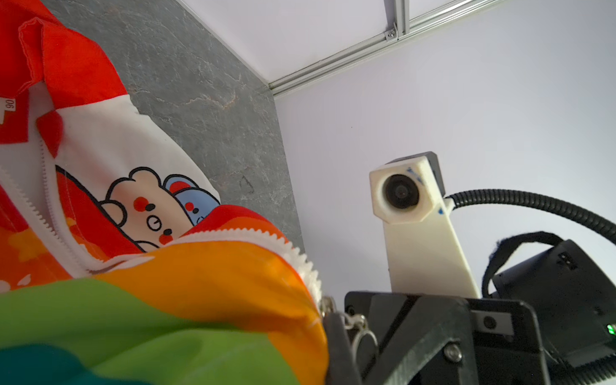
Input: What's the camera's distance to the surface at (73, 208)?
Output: 24.8 centimeters.
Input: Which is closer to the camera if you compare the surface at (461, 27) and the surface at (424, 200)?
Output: The surface at (424, 200).
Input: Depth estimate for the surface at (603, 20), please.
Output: 59.9 centimeters.
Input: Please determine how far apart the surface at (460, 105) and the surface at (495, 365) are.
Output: 69.5 centimeters.
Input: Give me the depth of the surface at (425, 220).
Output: 13.8 centimeters.
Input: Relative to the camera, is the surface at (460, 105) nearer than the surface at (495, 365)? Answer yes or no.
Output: No.
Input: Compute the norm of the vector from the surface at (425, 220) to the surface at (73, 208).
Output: 28.0 centimeters.
